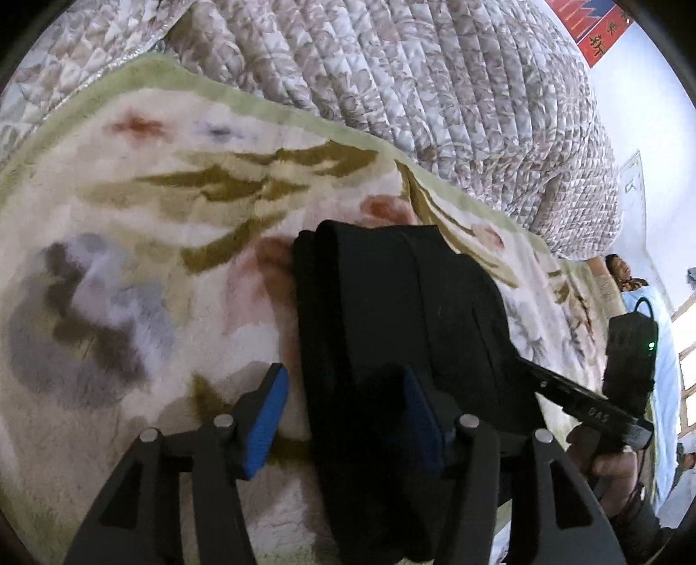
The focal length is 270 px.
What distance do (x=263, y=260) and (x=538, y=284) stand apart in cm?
48.8

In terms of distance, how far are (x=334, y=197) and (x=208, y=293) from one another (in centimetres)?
14.1

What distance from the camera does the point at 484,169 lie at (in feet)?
1.47

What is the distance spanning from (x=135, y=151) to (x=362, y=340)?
201 mm

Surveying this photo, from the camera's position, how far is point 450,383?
0.445 ft

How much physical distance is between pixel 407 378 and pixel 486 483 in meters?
0.06

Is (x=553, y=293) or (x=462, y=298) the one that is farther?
(x=553, y=293)

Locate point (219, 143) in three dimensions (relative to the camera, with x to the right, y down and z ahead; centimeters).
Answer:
(-10.5, -13.1, 18.1)

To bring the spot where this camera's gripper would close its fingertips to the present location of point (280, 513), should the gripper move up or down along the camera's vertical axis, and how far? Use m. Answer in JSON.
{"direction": "down", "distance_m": 0.055}

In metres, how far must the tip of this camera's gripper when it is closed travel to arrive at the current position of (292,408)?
0.03

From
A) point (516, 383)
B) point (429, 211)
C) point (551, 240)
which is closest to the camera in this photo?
point (516, 383)

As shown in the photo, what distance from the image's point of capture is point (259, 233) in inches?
6.51

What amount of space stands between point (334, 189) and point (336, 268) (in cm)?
12.5

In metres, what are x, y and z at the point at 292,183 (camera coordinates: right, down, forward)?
(-0.042, -0.094, 0.202)

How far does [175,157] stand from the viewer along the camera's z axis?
146 mm

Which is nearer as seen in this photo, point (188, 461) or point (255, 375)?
point (188, 461)

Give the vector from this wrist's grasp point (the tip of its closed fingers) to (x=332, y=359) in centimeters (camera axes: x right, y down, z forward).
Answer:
(-0.5, -0.7, -1.0)

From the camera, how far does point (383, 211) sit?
0.23 meters

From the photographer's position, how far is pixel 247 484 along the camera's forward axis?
8.4 centimetres

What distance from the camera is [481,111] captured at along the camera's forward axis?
1.096ft

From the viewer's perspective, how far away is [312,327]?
5.25 inches

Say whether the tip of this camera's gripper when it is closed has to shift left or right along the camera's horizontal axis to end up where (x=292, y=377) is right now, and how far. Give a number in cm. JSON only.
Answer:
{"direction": "left", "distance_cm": 2.5}

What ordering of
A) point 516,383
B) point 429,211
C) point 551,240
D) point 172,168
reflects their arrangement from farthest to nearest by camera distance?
point 551,240 → point 429,211 → point 516,383 → point 172,168

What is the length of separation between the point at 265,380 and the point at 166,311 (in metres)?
0.06

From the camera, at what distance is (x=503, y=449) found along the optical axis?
6.2 cm

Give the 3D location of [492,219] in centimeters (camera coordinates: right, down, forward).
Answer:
(28.1, -14.9, 43.4)

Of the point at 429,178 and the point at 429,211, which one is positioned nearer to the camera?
the point at 429,211
